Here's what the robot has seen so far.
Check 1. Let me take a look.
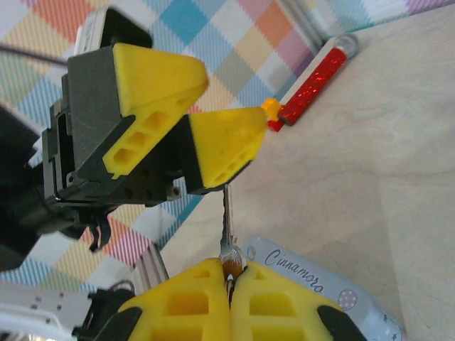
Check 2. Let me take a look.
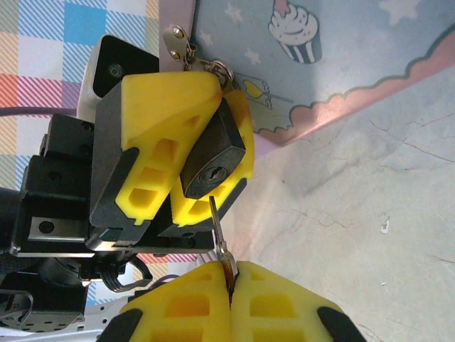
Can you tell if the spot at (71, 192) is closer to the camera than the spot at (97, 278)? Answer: Yes
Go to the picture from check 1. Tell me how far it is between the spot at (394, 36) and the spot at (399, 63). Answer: Approx. 10 cm
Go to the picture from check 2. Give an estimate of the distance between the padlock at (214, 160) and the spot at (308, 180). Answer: Approx. 18 cm
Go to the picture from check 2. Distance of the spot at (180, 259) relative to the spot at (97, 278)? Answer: Approx. 59 cm
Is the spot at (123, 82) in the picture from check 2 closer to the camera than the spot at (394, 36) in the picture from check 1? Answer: Yes
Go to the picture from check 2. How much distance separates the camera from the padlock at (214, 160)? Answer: Approx. 10 cm
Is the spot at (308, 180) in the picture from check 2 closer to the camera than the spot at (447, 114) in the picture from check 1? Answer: Yes
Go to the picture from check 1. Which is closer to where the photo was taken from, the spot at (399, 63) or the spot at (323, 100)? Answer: The spot at (399, 63)
